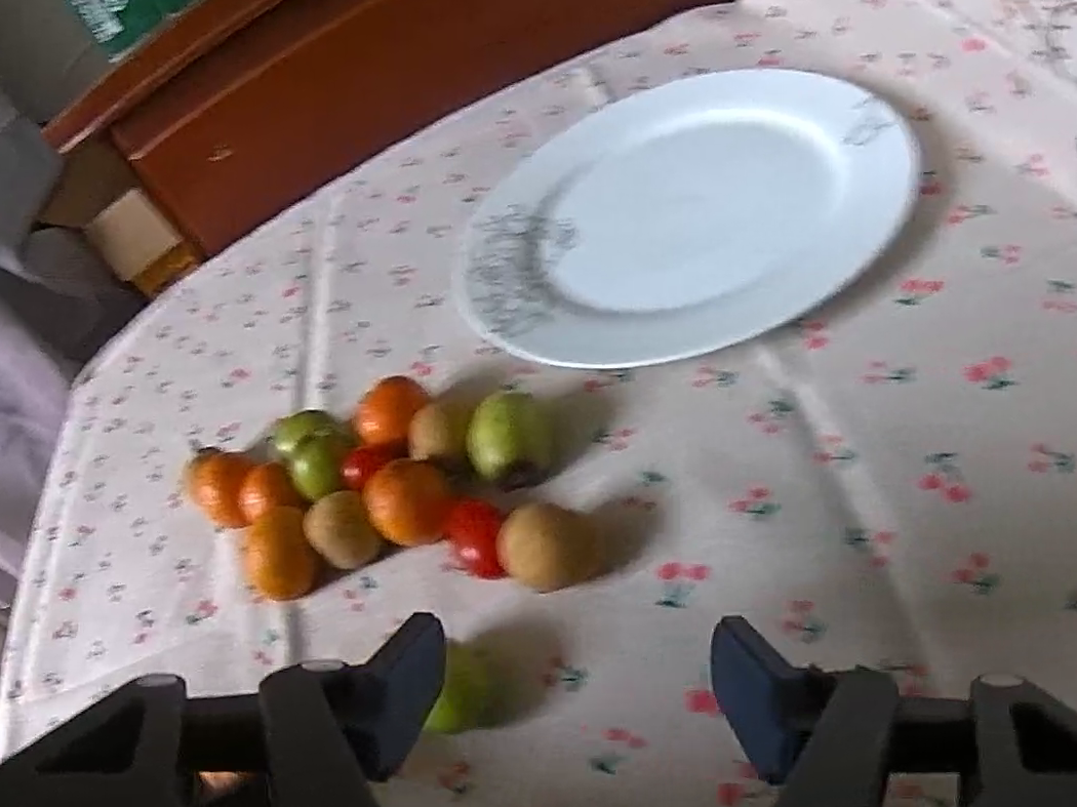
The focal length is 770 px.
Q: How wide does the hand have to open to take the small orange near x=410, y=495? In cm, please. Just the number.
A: 3.0
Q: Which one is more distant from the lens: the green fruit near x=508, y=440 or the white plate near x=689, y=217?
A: white plate
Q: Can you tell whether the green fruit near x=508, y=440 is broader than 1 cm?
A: Yes.
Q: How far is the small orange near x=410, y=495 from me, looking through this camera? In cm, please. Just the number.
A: 25.2
